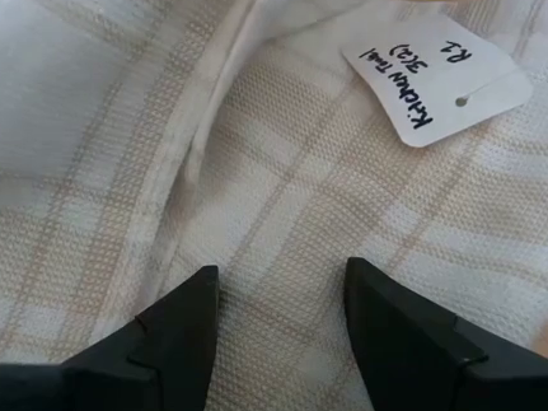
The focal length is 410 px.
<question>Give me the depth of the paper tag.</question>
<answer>11.7 centimetres</answer>
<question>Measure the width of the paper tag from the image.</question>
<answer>3.6 centimetres</answer>
